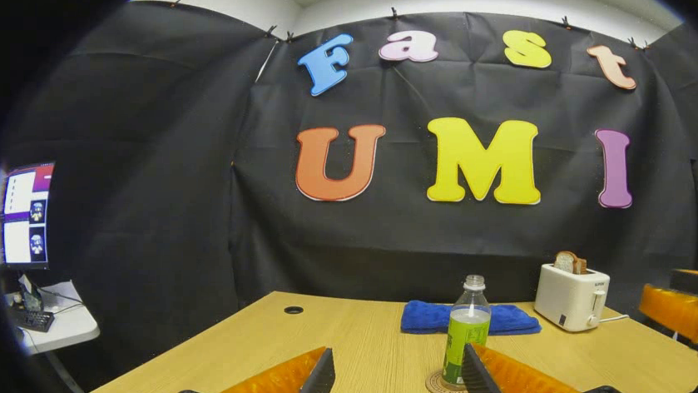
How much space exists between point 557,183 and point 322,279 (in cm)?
79.3

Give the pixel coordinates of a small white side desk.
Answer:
[57,328]

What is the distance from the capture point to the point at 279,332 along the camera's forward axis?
0.490 m

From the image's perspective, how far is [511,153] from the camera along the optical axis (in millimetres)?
649

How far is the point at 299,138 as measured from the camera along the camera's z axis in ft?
2.867

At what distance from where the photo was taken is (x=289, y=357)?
384 millimetres

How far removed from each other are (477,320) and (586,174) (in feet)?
2.206

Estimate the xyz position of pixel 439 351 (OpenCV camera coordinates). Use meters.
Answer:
(0.163, 0.330, 0.393)

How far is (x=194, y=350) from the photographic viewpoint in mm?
356

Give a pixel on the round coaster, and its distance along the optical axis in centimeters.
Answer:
[446,386], 26.8 centimeters

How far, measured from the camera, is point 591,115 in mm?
562

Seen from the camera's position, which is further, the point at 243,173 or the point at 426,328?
the point at 243,173

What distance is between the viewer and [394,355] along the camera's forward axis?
1.296 ft

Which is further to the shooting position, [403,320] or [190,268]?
[190,268]

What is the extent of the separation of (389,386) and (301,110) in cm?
94.3

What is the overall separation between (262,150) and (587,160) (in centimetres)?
106.0

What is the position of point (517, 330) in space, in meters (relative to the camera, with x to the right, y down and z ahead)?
(0.371, 0.331, 0.423)

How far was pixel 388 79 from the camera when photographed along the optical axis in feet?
2.691
